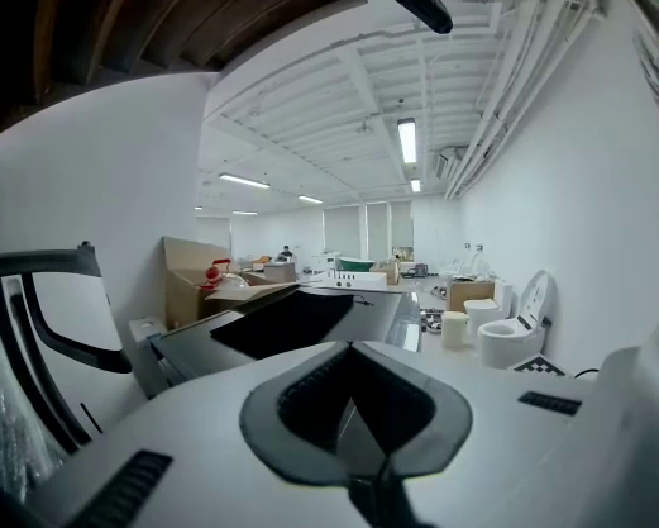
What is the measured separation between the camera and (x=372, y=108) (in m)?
1.553

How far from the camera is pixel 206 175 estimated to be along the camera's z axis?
330.2 centimetres

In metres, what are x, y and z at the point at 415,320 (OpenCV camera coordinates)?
(0.204, 0.140, 0.425)

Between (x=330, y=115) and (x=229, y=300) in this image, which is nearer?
(x=229, y=300)

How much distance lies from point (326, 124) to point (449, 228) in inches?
156.30

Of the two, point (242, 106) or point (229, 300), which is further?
point (242, 106)

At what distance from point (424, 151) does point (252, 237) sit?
523.9cm

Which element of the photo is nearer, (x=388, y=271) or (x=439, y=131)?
(x=439, y=131)

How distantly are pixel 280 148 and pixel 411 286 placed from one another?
13.508 ft

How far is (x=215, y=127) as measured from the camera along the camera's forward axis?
173.7cm

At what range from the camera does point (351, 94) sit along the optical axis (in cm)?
157.4

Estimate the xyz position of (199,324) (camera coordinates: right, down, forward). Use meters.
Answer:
(-0.348, 0.164, 0.458)

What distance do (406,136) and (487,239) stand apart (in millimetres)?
2465

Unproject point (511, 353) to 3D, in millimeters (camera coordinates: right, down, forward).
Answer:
(1639, 870, 1231)

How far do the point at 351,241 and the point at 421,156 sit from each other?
2916mm

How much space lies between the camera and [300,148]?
288.4 cm

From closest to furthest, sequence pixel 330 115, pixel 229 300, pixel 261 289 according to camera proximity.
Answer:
pixel 229 300, pixel 261 289, pixel 330 115

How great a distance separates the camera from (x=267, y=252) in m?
5.933

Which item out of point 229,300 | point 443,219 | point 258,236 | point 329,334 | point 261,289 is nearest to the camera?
point 329,334

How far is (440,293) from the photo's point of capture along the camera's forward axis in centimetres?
364.9

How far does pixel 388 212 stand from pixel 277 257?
11.584ft

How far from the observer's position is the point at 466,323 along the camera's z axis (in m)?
1.894

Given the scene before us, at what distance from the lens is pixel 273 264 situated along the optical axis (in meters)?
5.027
